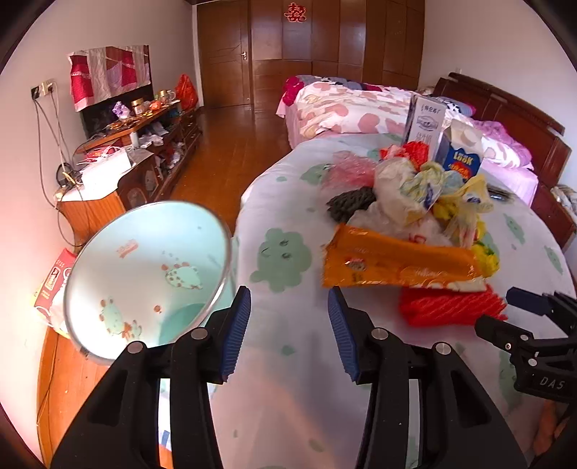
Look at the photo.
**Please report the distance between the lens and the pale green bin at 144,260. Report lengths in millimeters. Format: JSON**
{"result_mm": 300}

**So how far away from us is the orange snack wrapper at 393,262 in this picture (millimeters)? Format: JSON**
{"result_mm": 138}

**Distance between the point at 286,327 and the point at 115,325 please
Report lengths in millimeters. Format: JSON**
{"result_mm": 277}

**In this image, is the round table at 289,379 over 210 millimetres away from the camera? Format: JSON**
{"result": false}

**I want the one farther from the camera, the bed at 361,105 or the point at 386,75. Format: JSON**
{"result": "point at 386,75"}

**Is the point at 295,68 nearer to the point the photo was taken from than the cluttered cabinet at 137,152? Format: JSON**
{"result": false}

